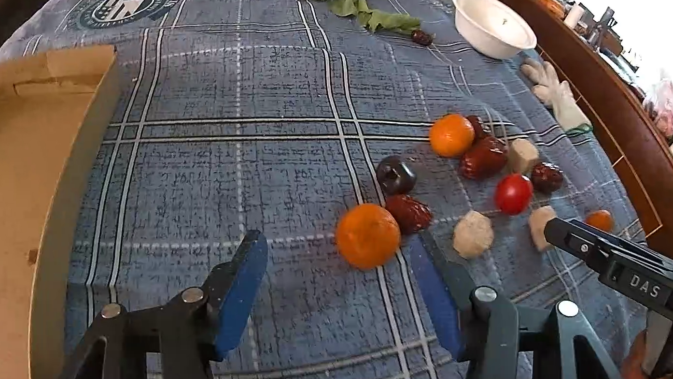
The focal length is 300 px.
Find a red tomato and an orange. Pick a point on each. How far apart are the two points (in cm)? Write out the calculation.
Red tomato: pixel (513, 195), depth ~ 18.8 cm
Orange: pixel (368, 237), depth ~ 13.9 cm
Difference in the image plane ~ 11.3 cm
Depth difference = 18.8 - 13.9 = 4.9 cm
Total distance = sqrt(difference in the image plane**2 + depth difference**2) = sqrt(11.3**2 + 4.9**2) = 12.3 cm
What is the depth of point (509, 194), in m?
0.190
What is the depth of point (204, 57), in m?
0.208
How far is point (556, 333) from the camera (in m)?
0.052
